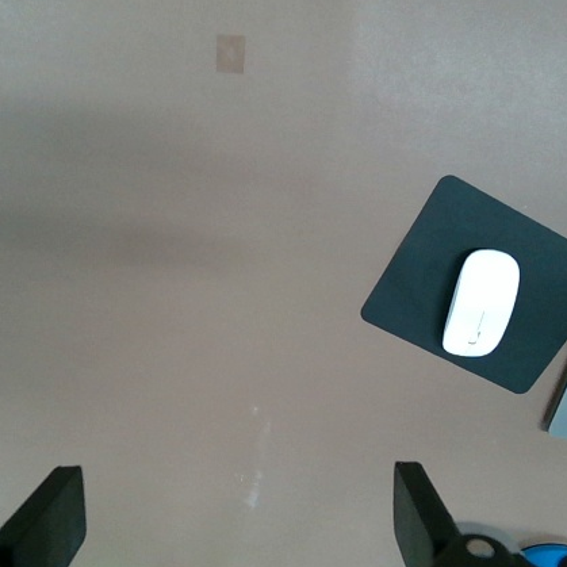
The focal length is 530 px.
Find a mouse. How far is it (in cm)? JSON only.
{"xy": [489, 282], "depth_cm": 49.2}
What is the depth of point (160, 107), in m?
0.46
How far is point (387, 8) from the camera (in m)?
0.43
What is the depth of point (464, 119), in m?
0.46
